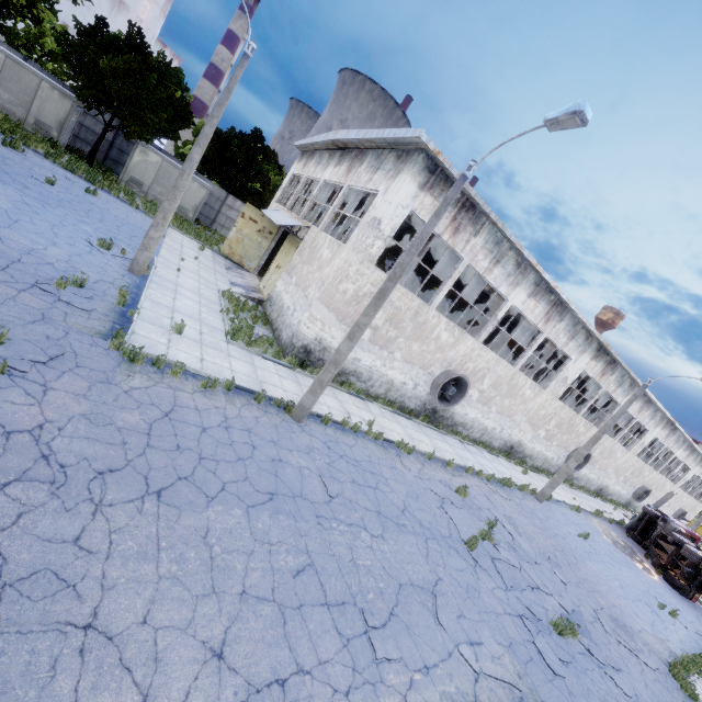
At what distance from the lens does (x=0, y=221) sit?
10.7m

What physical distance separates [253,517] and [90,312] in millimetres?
7140

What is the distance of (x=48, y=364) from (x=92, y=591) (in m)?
4.72

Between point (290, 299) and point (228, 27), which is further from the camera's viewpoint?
point (228, 27)

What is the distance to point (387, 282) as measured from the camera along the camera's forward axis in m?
10.0

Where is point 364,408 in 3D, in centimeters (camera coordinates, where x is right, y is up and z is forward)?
(62, -262, 1596)

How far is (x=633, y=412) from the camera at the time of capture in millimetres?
29625

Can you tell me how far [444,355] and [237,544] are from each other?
47.6 ft

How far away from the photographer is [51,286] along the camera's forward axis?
30.4ft

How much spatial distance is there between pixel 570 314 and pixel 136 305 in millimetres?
21902

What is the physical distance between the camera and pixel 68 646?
3760 mm

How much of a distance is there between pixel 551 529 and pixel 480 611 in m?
11.3

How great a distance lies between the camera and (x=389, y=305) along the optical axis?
15.7 metres

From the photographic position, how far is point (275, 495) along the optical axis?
7.66 meters

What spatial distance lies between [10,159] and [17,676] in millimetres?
21246

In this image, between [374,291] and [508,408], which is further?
[508,408]

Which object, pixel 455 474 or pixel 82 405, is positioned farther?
pixel 455 474

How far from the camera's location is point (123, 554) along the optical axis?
4844mm

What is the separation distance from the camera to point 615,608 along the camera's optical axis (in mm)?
13641

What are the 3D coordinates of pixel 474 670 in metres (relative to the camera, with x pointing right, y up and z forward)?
(2.36, -6.11, 6.70)

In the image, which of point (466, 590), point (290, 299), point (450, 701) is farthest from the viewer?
point (290, 299)

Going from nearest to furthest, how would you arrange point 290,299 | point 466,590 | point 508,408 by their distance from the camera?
point 466,590
point 290,299
point 508,408

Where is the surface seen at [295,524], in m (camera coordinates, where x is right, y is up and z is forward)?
(-1.15, -3.59, 7.26)
